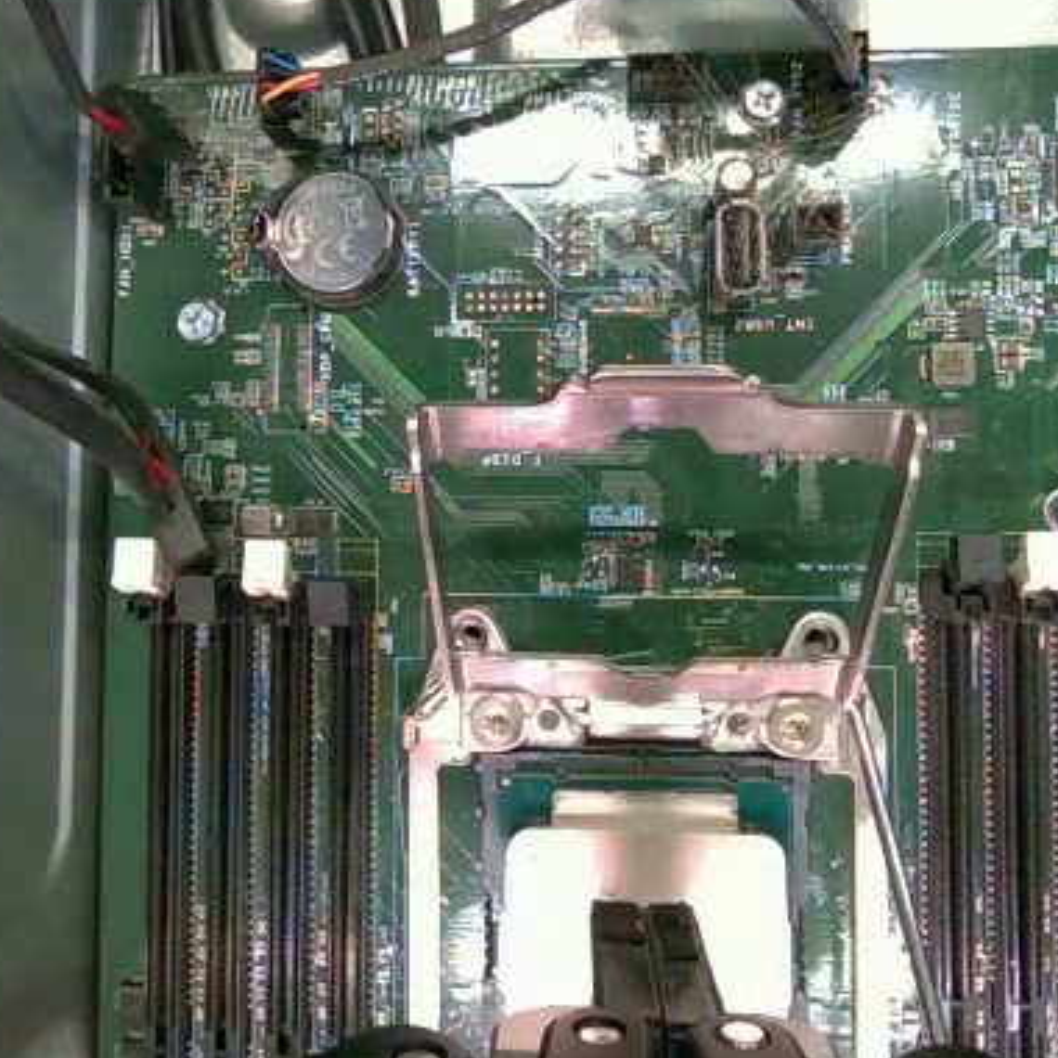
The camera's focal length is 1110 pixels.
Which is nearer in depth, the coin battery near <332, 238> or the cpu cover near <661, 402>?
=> The cpu cover is in front.
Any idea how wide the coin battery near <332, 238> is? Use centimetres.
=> roughly 2.2 cm
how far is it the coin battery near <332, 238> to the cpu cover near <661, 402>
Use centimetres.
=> They're about 7.4 cm apart.
